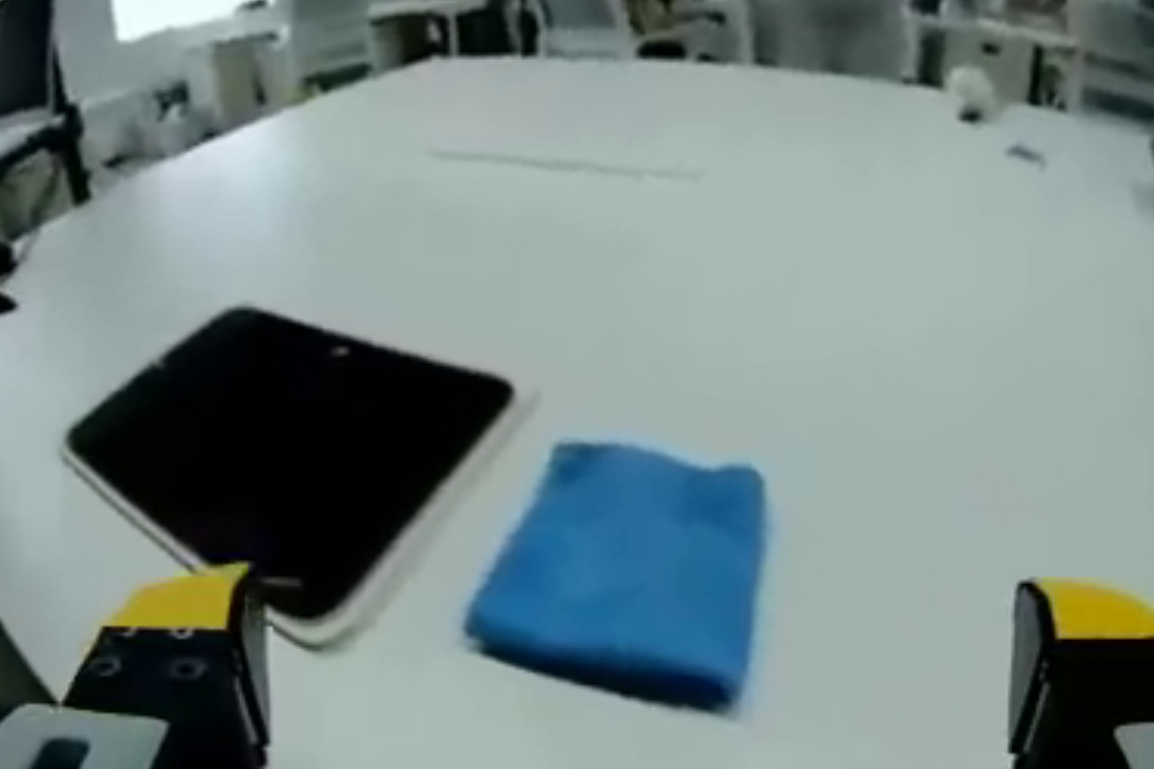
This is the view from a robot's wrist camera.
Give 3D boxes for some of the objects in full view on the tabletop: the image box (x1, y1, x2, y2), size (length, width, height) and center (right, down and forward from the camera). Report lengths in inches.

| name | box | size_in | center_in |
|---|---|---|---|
| blue folded cloth | [465, 443, 763, 710] | [3.7, 3.4, 0.6] | [0.8, 2.6, 8.8] |

